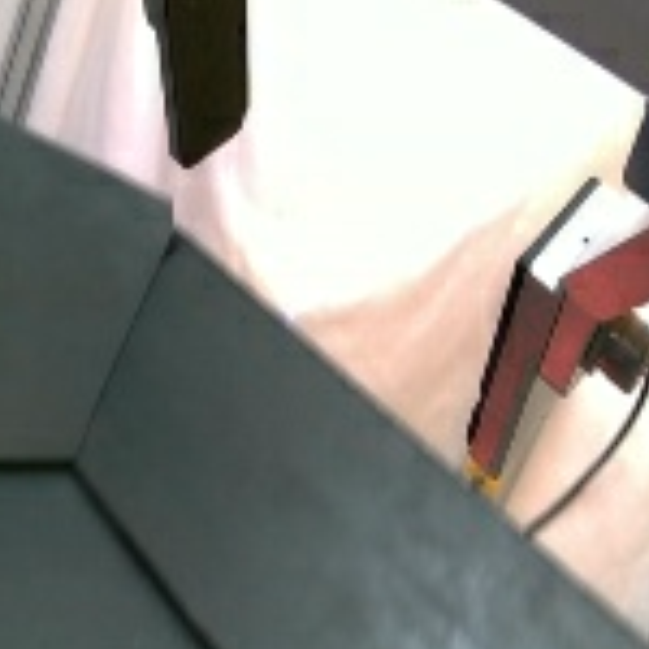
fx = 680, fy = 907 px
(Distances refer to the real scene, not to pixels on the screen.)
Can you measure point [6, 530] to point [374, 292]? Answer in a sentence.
Point [6, 530] and point [374, 292] sit about 37.1 centimetres from each other.
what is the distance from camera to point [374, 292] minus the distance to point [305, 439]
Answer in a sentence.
Relative to the camera, point [374, 292] is deeper than point [305, 439] by 12.8 centimetres.
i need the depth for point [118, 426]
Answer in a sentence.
Point [118, 426] lies at roughly 55.1 centimetres from the camera.
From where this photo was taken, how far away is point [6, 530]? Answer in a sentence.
The distance between the lens and point [6, 530] is 43.6 centimetres.
